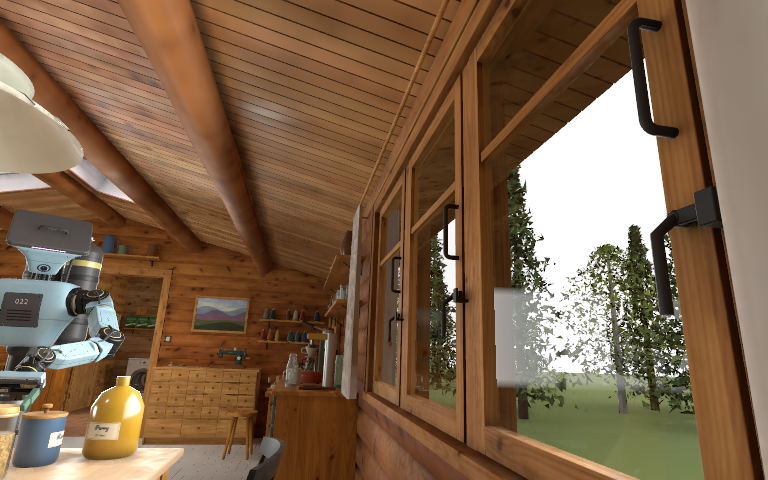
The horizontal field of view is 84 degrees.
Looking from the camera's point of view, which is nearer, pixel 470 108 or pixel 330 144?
pixel 470 108

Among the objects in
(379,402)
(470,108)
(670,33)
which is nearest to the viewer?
(670,33)

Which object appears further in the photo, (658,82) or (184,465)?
(184,465)

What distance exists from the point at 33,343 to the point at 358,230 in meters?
1.571

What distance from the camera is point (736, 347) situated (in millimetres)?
386

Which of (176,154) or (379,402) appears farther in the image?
(176,154)

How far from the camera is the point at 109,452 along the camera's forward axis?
4.369 feet

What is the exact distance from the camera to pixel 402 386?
62.54 inches

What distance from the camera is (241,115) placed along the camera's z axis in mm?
2231

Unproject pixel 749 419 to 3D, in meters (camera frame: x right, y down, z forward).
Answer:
(0.318, 0.156, 0.370)

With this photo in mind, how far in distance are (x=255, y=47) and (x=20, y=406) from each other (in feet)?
4.599

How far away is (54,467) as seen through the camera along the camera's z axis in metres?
1.233

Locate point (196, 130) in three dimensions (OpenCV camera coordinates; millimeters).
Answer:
(-917, -535, 2082)

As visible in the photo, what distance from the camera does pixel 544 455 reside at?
65.6 centimetres

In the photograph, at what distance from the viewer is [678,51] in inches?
18.56

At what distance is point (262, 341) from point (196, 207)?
2163mm

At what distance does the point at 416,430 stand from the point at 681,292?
943 millimetres

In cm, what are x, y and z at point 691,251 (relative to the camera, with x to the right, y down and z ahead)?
(31.4, 1.2, 43.4)

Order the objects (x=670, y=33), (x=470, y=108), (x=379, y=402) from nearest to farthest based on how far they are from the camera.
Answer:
(x=670, y=33), (x=470, y=108), (x=379, y=402)

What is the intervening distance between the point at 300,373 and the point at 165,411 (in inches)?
119.06

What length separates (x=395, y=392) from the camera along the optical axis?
167.0cm

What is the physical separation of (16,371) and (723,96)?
66.35 inches

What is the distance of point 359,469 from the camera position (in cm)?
242.7
